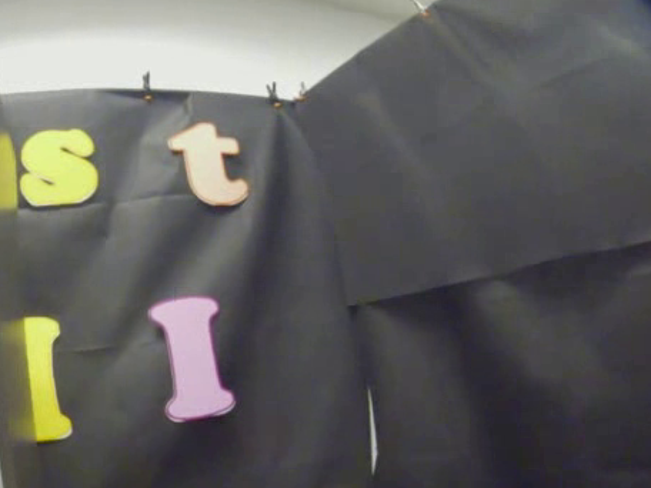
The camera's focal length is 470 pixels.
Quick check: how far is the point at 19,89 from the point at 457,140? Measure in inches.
45 inches.

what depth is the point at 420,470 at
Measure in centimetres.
95 centimetres.

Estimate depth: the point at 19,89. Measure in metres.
1.05 metres.

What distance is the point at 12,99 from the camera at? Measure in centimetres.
102 centimetres.

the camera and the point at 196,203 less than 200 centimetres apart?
Yep.

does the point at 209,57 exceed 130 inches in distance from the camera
Nope.

